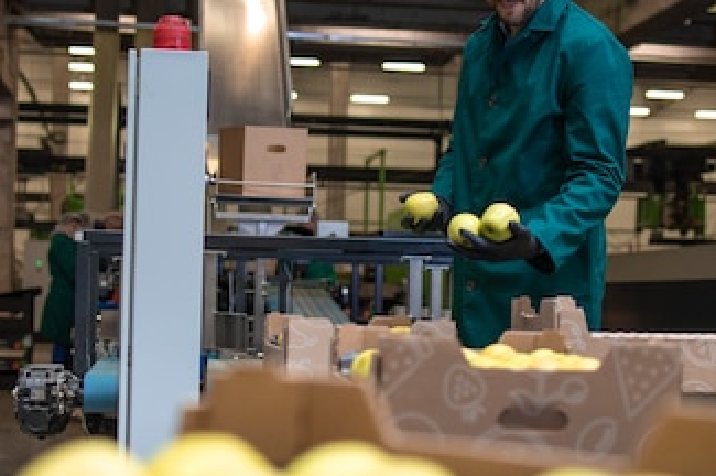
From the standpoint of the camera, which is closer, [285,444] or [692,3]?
[285,444]

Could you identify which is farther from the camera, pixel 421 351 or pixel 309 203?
pixel 309 203

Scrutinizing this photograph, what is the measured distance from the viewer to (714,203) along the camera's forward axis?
24362 mm

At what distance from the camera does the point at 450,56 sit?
66.3 ft

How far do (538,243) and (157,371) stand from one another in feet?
2.46

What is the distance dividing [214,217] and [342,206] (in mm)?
19502

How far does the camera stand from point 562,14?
279cm

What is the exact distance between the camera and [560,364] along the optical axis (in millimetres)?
1567

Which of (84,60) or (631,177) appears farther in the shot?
(84,60)

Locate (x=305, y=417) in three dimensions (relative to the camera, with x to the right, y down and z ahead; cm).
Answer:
(-4, 14, 101)

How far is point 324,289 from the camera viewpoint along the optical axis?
749 cm

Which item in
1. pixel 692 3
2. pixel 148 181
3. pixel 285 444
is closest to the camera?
pixel 285 444

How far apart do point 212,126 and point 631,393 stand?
14.8 ft

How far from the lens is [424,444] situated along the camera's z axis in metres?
0.94

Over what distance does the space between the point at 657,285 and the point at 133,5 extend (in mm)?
7791

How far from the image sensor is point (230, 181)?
3.76m

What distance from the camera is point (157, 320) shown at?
246cm

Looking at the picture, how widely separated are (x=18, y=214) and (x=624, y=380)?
2285cm

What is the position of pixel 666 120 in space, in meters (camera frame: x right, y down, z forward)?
(5.71, -2.18, 24.64)

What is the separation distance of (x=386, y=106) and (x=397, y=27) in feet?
22.9

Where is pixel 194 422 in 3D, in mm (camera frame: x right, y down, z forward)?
(-126, 142, 1012)

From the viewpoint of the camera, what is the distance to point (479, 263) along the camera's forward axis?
2941 millimetres

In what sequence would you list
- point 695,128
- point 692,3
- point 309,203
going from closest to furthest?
1. point 309,203
2. point 692,3
3. point 695,128
